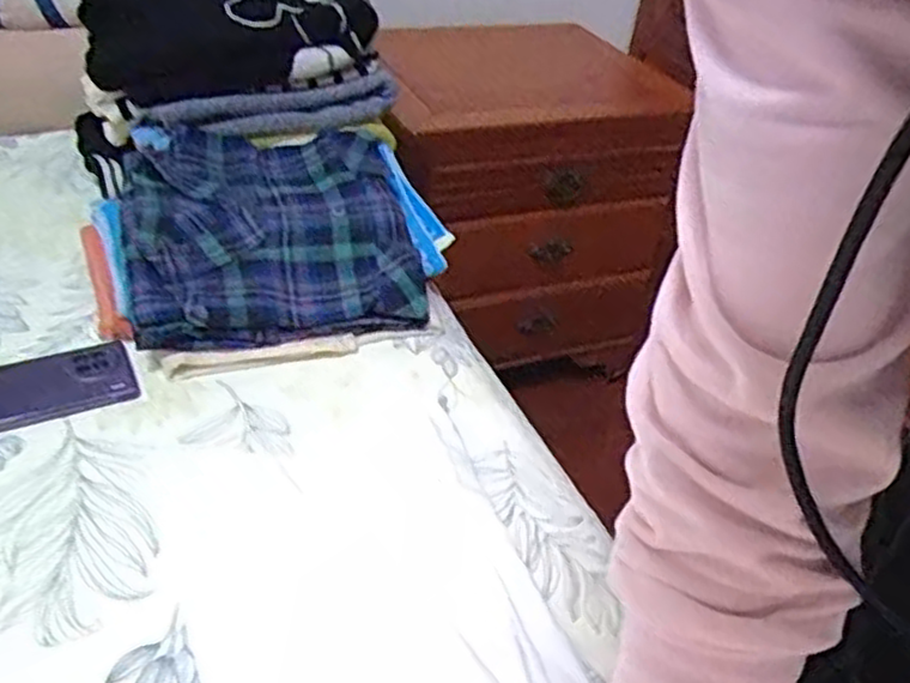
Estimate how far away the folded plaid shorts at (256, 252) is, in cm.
79.7
